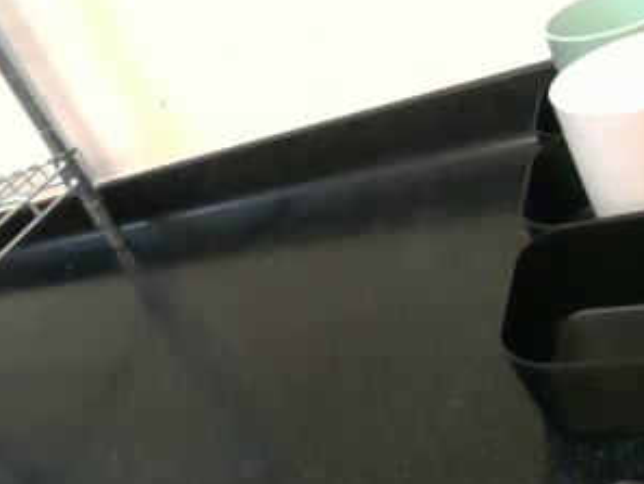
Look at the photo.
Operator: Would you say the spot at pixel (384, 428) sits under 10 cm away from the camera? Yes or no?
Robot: no
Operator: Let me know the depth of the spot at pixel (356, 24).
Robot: approximately 51.2 cm
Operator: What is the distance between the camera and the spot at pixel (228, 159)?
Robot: approximately 60.6 cm
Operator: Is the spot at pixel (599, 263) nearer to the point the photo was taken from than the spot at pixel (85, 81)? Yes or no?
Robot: yes
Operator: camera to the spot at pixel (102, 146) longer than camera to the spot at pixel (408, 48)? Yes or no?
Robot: yes
